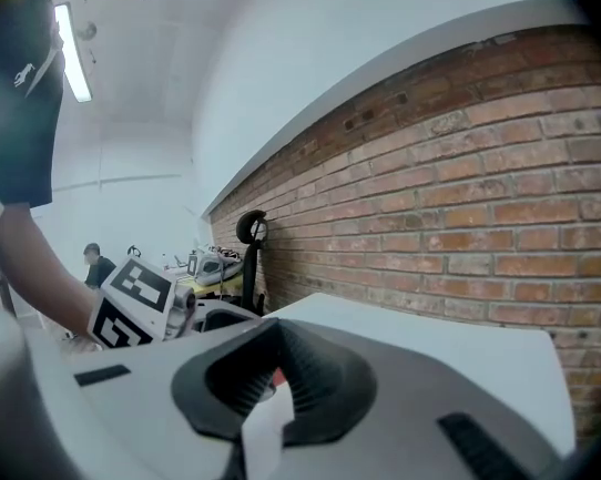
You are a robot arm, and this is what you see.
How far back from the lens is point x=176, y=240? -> 191.9 centimetres
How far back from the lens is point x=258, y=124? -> 64.5 centimetres
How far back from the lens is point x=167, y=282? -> 14.4 centimetres
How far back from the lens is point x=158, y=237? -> 174.8 centimetres
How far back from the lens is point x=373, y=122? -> 43.1 centimetres
